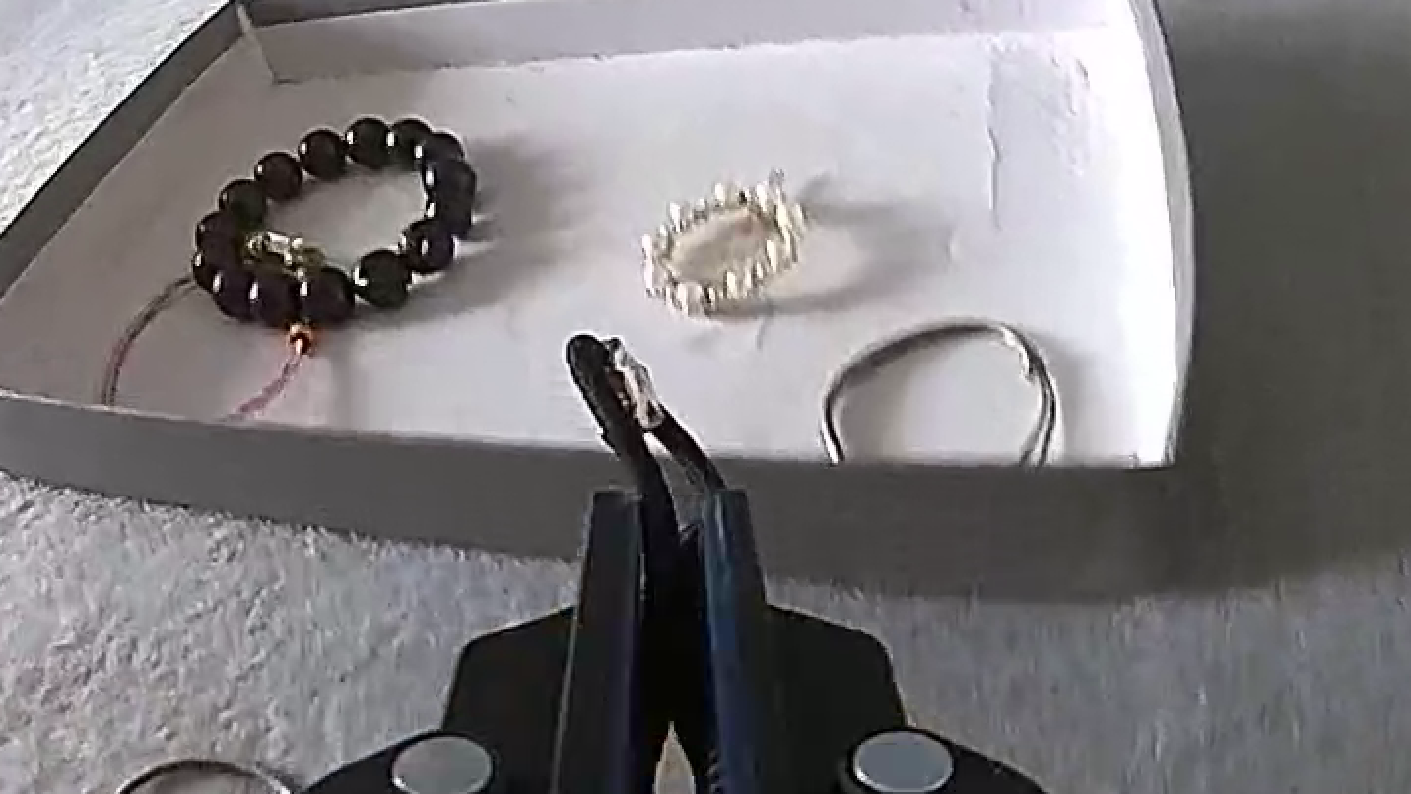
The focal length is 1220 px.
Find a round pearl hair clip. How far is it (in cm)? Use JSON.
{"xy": [775, 223], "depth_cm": 28.4}
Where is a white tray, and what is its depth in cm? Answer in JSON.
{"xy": [962, 99], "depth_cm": 31.6}
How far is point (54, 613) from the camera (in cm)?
24.4
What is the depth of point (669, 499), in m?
0.13
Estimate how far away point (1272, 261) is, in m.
0.25
